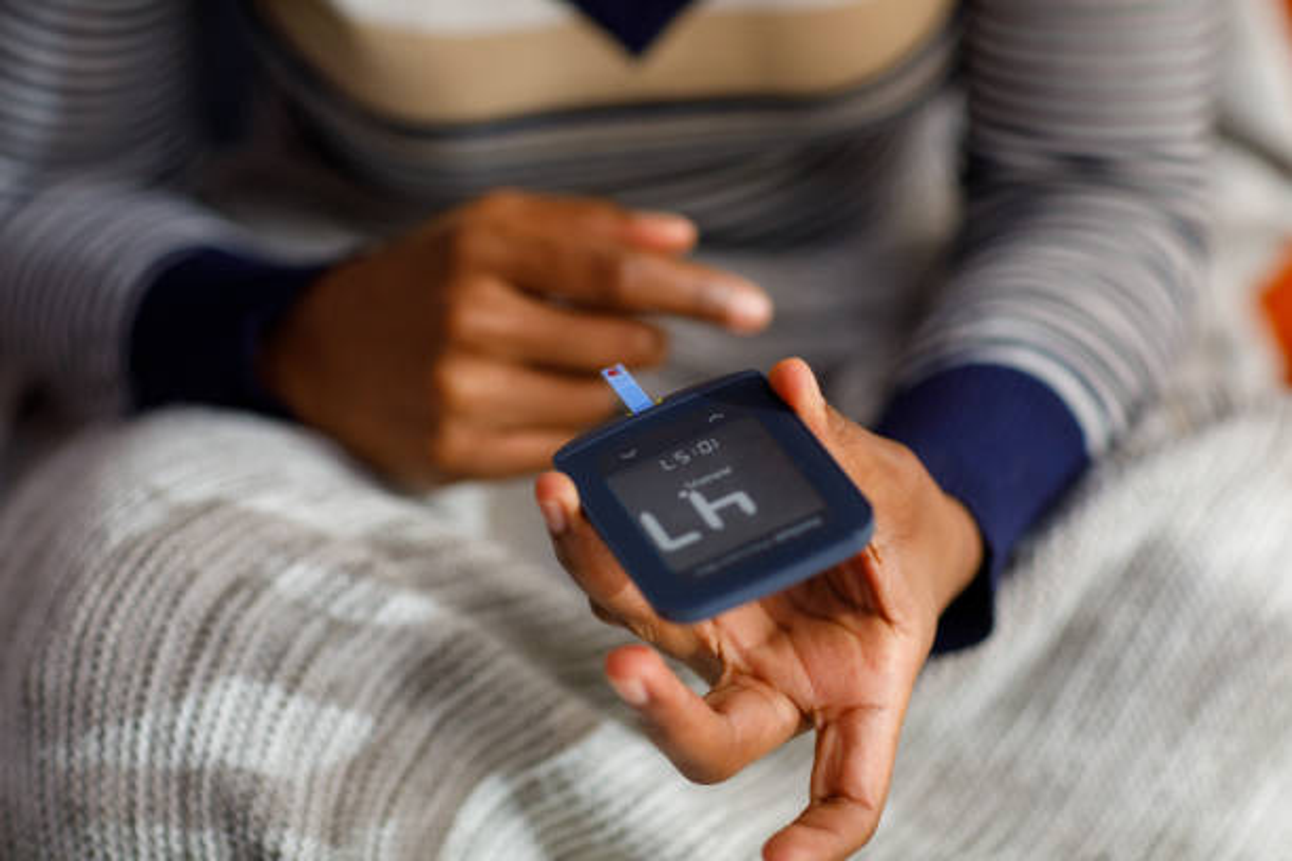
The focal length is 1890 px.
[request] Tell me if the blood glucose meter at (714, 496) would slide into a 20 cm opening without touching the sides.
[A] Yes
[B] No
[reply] [A]
